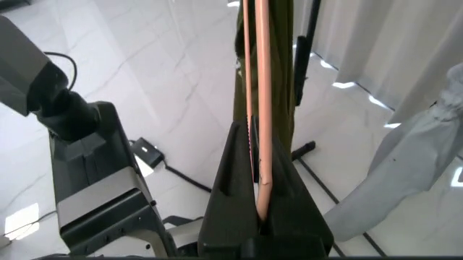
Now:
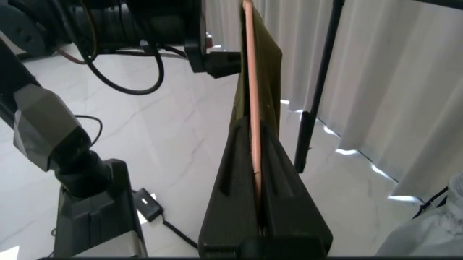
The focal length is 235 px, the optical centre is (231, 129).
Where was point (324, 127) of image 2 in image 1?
[321, 61]
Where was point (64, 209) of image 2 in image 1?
[56, 153]
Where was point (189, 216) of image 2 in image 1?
[191, 158]
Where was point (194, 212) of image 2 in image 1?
[195, 155]
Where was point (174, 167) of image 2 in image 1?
[170, 114]
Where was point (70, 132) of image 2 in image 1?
[42, 67]
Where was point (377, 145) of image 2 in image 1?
[375, 75]
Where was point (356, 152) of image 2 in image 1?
[353, 84]
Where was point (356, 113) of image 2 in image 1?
[355, 42]
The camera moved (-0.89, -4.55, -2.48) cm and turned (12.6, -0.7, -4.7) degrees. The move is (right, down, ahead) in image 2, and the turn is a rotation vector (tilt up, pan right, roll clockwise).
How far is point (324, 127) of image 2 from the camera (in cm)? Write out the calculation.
Match in image 1: (321, 61)
Lens distortion: small
Without the rotation = (321, 61) rotated by (-12.6, 0.7, 4.7) degrees = (324, 122)
Parallax in y = 122 − 127 = -5 px, too small to triangulate
Depth ≈ 179.5 cm
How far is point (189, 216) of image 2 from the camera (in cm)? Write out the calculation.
Match in image 1: (191, 158)
Lens distortion: small
Without the rotation = (191, 158) rotated by (-12.6, 0.7, 4.7) degrees = (187, 209)
Parallax in y = 209 − 216 = -7 px, too small to triangulate
Depth ≈ 132.2 cm
